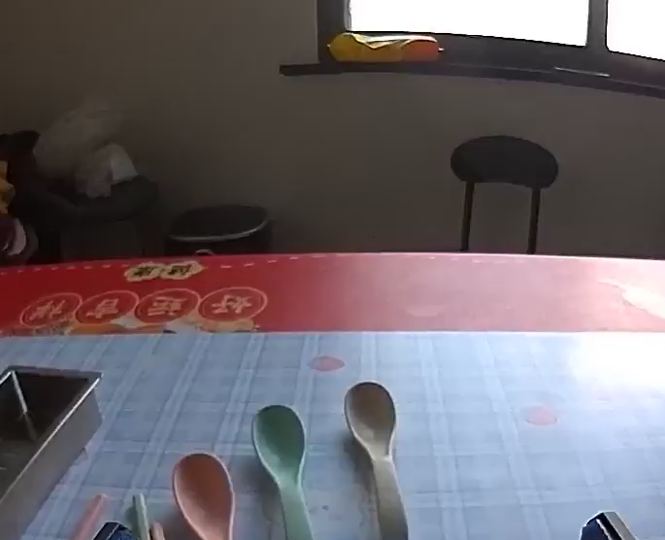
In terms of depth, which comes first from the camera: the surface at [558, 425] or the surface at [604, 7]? surface at [558, 425]
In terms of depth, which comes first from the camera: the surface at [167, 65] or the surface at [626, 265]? surface at [626, 265]
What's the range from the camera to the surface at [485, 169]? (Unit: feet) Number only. 4.4
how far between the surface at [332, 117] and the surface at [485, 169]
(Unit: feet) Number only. 1.2
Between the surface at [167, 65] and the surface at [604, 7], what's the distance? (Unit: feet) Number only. 3.6
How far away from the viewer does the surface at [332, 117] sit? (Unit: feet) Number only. 4.5
